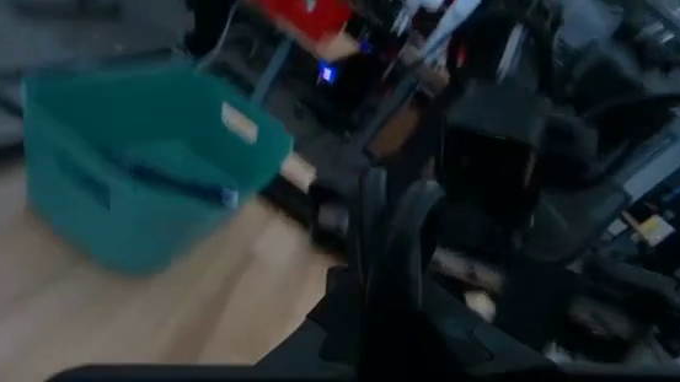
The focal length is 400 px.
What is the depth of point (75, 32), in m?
2.213
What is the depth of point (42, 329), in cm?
32.0
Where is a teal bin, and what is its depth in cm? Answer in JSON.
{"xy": [155, 148], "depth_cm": 53.9}
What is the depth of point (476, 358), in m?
0.062
